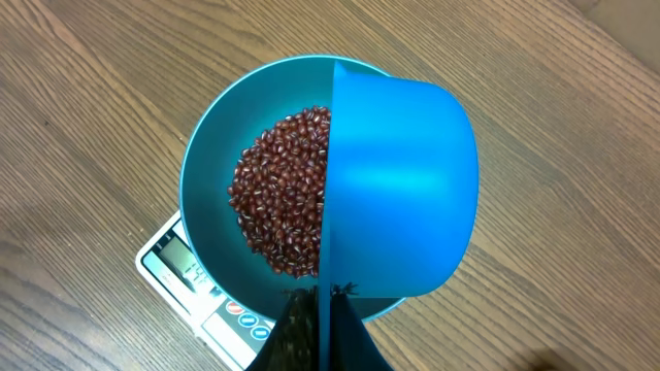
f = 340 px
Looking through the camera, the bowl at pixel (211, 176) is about 8.8 in away.
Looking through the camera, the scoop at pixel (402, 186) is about 4.0 in away.
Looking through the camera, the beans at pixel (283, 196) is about 9.6 in away.
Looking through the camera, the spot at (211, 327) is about 10.5 in away.
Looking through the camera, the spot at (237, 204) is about 9.7 in away.
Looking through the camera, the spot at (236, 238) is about 9.4 in away.
